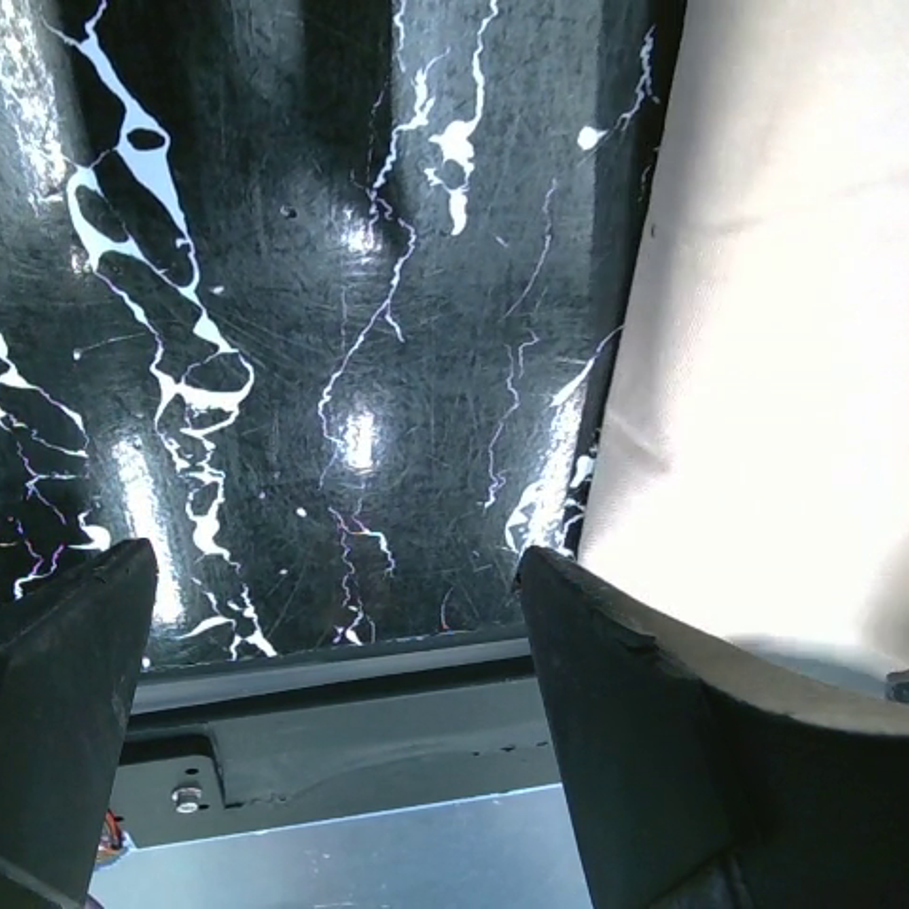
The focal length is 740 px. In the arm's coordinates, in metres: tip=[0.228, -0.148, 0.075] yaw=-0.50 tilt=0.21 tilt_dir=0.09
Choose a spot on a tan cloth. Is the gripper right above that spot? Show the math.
Tan cloth: pixel (773, 544)
Spot straight below the gripper: (299, 366)
Offset right in the image ≈ 0.173 m
Offset up in the image ≈ -0.092 m
Image right, in the arm's axes = (cos(yaw), sin(yaw)) = (cos(-0.50), sin(-0.50)) = (0.878, -0.479)
Image up, in the arm's axes = (-sin(yaw), cos(yaw)) = (0.479, 0.878)
Move = offset right × image right + offset up × image up = 0.173 × (0.878, -0.479) + (-0.092) × (0.479, 0.878) = (0.108, -0.164) m
Target = tip + move = (0.228, -0.148) + (0.108, -0.164) = (0.336, -0.312) m
Distance to move = √(0.108² + (-0.164)²) = 0.196 m
Lined up (within 0.02 m)? 0.196 ≥ 0.02, so no
